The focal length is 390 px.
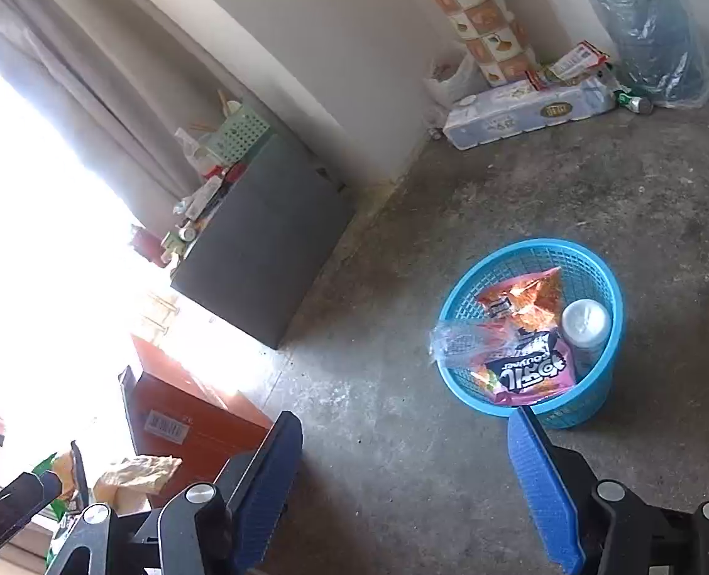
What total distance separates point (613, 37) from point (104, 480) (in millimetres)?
1296

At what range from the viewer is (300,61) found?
1005 millimetres

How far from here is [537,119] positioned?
923 millimetres

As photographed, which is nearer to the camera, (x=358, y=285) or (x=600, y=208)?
(x=600, y=208)

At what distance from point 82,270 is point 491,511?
2321 millimetres

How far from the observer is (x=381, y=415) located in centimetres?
77.9

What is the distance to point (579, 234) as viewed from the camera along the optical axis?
2.241 feet

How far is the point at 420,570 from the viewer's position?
0.53 metres

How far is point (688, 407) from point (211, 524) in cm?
61.0

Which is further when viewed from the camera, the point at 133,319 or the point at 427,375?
the point at 133,319

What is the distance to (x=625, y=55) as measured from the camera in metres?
0.68

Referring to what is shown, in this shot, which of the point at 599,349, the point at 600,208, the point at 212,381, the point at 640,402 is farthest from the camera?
the point at 212,381

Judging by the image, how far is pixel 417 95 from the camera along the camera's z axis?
1.25m

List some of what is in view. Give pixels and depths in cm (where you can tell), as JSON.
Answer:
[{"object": "clear plastic wrapper", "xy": [460, 343]}, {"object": "white rounded bottle", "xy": [586, 324], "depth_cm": 39.0}, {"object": "basket", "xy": [532, 327], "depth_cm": 44.5}, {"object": "red cardboard box", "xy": [186, 428], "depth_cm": 75.6}]

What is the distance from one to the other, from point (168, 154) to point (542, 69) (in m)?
1.24

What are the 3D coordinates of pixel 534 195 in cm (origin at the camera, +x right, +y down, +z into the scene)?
(41.6, -22.5, 82.4)

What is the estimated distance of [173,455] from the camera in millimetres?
731

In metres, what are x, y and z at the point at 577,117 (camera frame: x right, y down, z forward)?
(0.585, -0.481, 0.855)
